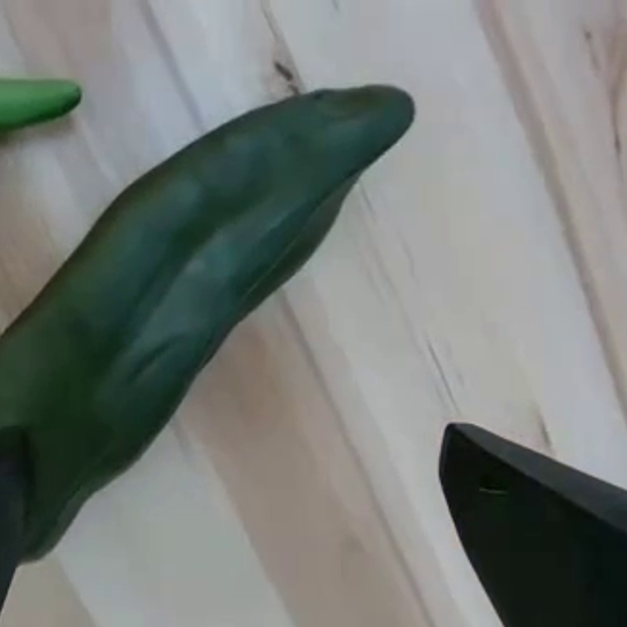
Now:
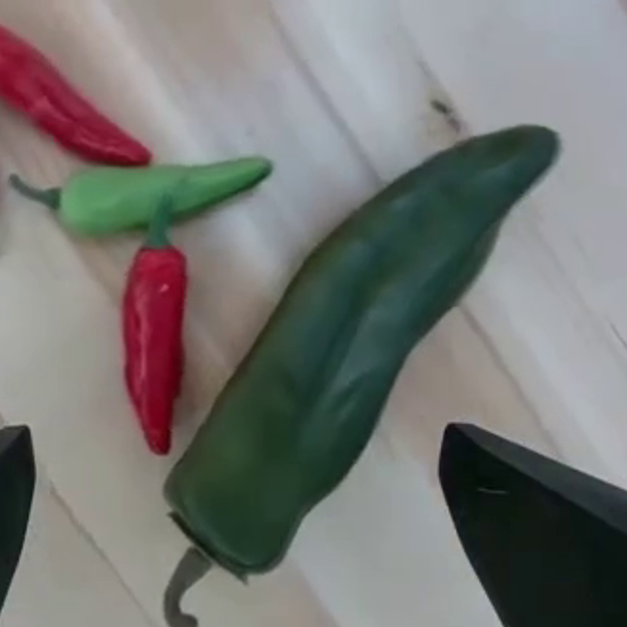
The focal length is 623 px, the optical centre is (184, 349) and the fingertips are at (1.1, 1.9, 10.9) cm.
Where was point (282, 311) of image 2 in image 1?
[82, 251]
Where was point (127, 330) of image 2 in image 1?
out of view
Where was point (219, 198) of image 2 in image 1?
[15, 124]
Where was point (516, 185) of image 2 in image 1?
[369, 146]
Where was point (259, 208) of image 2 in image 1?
[68, 147]
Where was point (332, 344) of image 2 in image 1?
[140, 295]
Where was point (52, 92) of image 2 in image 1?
out of view
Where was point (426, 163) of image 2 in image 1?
[270, 106]
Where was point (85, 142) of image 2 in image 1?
out of view
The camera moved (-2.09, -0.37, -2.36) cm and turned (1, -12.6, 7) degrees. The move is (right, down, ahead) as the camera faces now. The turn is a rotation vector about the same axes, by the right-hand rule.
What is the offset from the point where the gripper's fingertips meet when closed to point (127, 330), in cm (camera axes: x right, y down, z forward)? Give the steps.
Same point in image 1: out of view, so can't triangulate
Estimated depth ~ 16.3 cm
Right of the camera = (x - centre x) * depth / focal length = (127 - 184) * 16.3 / 623 = -1.5 cm
Down from the camera = (y - centre y) * depth / focal length = (330 - 349) * 16.3 / 623 = -0.5 cm
From the fingertips = (right, down, depth) - fingertips = (-1.5, -0.5, 16.3) - (1.1, 1.9, 10.9) = (-2.6, -2.4, 5.4) cm
Is that point where the fingertips would close? no
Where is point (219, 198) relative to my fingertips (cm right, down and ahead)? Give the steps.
Same point in image 1: (15, 124)
Lens distortion: small
Without the rotation = (15, 124) rotated by (-1, 12.6, -7) degrees = (132, 158)
Disparity in x = 132 - 219 = -87 px
Pixels from centre = 132 - 184 = -52 px
Depth = (focal length * move right - pixels from centre * move ahead) / disparity = (623 * (-2.09) - (-52) * (-2.36)) / (-87) = (-1302.07 - 122.72) / (-87) = -1424.79 / (-87) = 16.4 cm
Right of the camera = (x - centre x) * depth / focal length = (219 - 184) * 16.4 / 623 = 0.9 cm
Down from the camera = (y - centre y) * depth / focal length = (198 - 349) * 16.4 / 623 = -4.0 cm
From the fingertips = (right, down, depth) - fingertips = (0.9, -4.0, 16.4) - (1.1, 1.9, 10.9) = (-0.2, -5.9, 5.5) cm
Is that point where the fingertips would close? no
